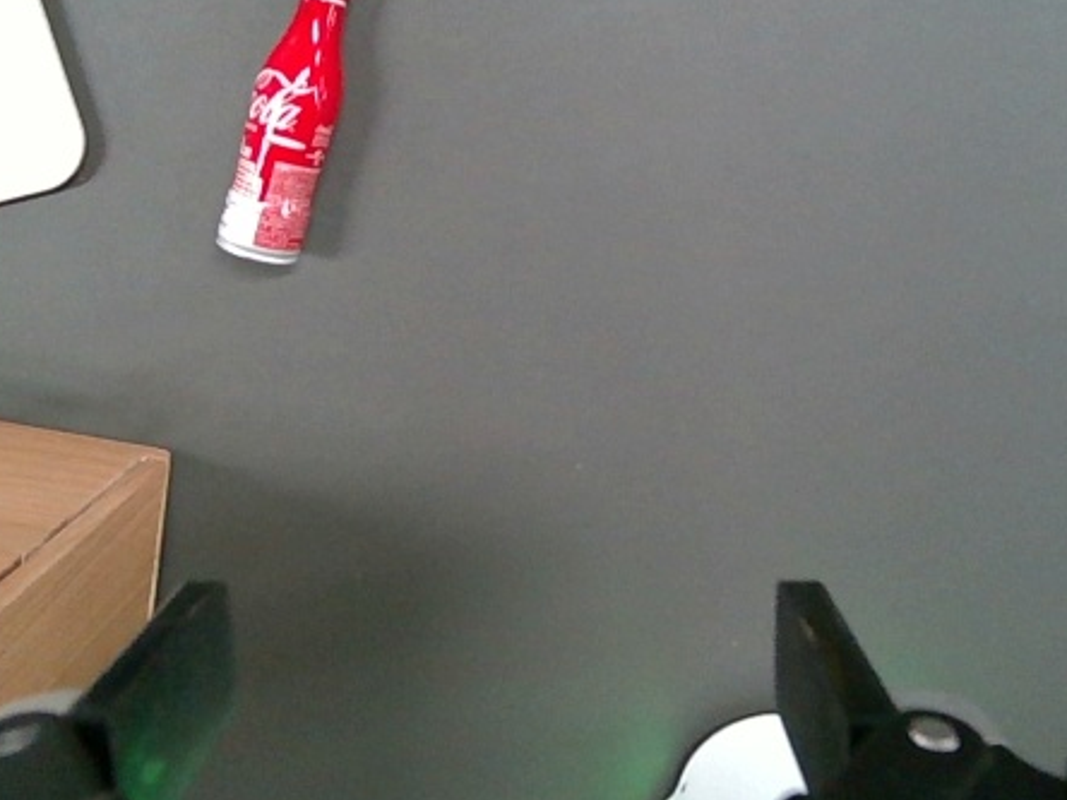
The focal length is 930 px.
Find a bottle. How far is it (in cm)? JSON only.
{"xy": [296, 90], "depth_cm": 56.2}
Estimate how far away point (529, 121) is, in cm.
61.5
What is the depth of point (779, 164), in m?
0.621
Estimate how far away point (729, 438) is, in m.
0.652
